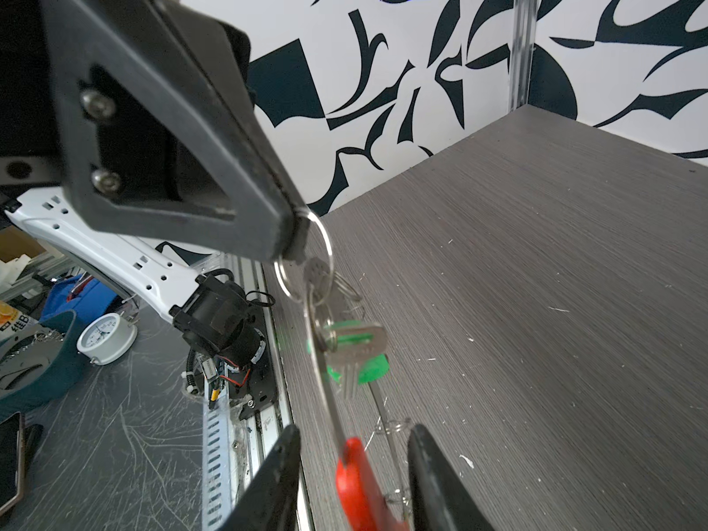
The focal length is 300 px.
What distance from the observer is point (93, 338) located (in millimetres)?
567

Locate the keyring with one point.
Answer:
(354, 477)

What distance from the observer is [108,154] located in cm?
8.9

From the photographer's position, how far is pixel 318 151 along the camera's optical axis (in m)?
0.67

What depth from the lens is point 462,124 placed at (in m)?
0.76

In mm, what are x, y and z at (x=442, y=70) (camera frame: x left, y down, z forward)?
(-196, -405, 662)

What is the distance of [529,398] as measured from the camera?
0.33 metres

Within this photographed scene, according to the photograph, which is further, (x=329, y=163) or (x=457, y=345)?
(x=329, y=163)

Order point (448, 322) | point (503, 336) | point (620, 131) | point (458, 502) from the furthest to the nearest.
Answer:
point (620, 131) → point (448, 322) → point (503, 336) → point (458, 502)

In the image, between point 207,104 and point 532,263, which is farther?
point 532,263

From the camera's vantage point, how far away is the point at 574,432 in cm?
30.0

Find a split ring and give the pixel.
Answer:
(329, 246)

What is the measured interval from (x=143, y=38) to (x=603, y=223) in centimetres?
56.3

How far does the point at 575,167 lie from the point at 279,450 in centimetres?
65.4

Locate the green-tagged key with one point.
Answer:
(354, 345)

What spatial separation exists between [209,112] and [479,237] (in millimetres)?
491

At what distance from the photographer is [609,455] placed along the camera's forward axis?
11.07 inches

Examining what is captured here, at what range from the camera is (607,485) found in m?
0.27

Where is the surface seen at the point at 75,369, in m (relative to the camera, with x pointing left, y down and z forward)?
(0.522, 0.182, 0.556)

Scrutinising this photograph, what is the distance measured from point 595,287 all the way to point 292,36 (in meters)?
0.61
